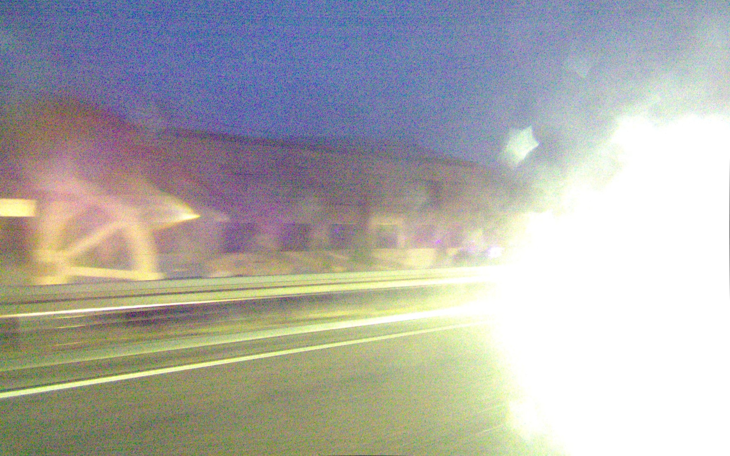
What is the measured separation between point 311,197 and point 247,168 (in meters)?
6.48

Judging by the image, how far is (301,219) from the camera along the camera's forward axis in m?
36.0

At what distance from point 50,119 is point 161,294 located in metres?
31.2

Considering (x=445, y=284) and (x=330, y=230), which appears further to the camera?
(x=330, y=230)

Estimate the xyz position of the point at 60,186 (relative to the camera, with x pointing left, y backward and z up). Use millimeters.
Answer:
(22558, -27444, 3141)

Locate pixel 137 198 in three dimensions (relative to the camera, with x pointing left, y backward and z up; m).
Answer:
(18.29, -29.72, 2.43)

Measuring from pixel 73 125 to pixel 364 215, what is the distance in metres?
24.9

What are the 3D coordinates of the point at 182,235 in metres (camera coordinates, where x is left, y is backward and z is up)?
(15.53, -31.36, -0.34)

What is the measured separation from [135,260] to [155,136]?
9.67 meters

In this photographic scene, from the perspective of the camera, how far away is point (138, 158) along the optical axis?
29640 millimetres

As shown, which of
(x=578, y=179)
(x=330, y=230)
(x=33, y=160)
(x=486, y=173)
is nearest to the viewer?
(x=33, y=160)

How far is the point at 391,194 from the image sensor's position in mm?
40471

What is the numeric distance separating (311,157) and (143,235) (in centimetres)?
1569

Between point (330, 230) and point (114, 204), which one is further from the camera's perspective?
point (330, 230)

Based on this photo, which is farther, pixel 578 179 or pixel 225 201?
pixel 578 179

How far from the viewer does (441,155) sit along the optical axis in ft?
145

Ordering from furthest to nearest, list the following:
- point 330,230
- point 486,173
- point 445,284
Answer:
point 486,173, point 330,230, point 445,284

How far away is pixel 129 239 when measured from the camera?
29.6 m

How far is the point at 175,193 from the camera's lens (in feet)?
101

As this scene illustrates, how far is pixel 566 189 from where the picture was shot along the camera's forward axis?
185 feet

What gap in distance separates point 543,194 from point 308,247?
4192 cm

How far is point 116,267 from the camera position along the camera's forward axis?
2924 cm

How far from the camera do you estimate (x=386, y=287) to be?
6847 millimetres
